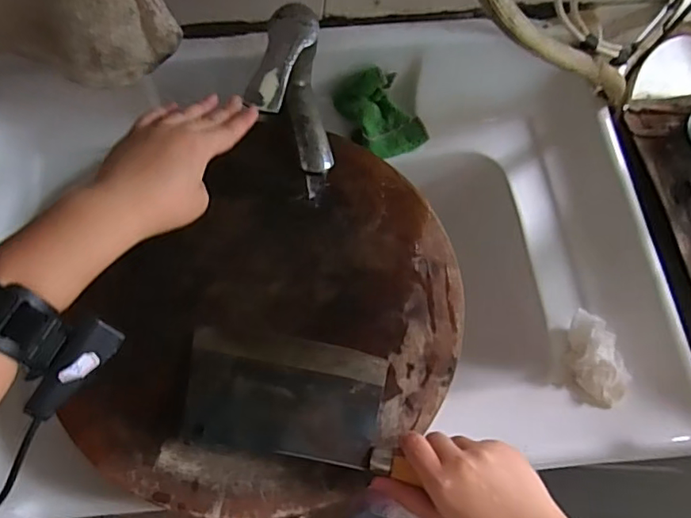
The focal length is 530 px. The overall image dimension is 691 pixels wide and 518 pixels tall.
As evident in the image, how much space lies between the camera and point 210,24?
0.546m

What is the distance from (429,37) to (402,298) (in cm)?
30.1

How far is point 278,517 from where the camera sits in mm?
414

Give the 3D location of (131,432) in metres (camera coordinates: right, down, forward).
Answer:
(-0.182, 0.147, 0.428)

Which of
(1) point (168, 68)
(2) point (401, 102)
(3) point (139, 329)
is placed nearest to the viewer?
(3) point (139, 329)

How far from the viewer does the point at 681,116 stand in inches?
24.85

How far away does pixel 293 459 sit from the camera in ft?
1.425

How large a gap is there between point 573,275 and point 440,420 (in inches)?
8.51

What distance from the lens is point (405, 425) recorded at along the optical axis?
45.6cm

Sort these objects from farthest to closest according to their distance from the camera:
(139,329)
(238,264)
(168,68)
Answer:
(168,68) → (238,264) → (139,329)

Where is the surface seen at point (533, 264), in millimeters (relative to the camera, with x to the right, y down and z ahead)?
(201, 6, 603)

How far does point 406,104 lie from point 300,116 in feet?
0.616

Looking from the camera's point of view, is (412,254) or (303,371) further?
(412,254)

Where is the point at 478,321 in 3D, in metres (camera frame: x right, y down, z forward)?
(0.148, 0.072, 0.623)

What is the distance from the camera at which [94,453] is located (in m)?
0.421

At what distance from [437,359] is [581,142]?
12.44 inches

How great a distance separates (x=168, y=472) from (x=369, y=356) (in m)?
0.197

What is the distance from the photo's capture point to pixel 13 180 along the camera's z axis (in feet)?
1.852

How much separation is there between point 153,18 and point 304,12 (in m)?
0.140

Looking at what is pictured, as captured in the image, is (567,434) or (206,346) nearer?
(206,346)

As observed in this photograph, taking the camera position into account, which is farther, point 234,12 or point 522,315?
point 522,315

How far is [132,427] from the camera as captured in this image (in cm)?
43.0

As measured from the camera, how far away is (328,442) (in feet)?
1.401
